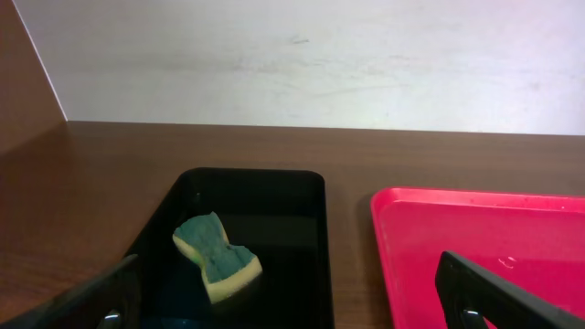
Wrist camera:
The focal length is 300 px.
**Determine how far the end effector tips are from the tray located at (x=516, y=232). Use centimeters. Roughly is fine.**
37

**Determine how far the end effector tips are from the sponge. Use centimeters. Roughly is fine.**
19

